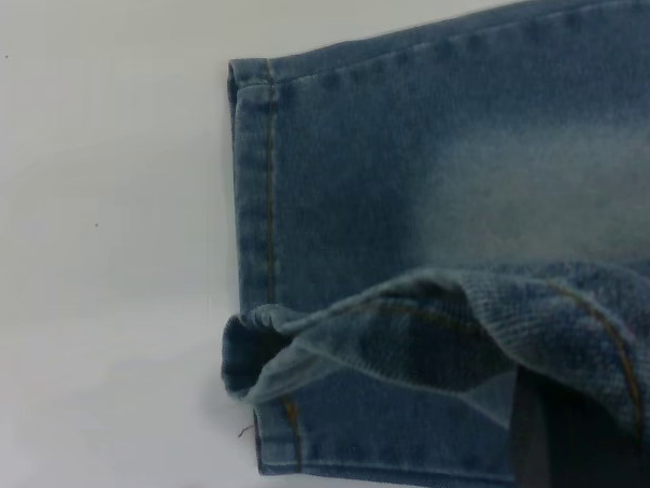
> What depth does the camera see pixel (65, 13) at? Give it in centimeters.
33.1 cm
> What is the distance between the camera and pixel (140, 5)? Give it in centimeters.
33.4 cm
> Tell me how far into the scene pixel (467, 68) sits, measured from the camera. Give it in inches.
12.7 in
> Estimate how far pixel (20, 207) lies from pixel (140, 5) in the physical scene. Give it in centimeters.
11.6 cm
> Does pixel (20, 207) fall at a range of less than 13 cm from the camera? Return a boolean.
False
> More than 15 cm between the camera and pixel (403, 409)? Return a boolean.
True
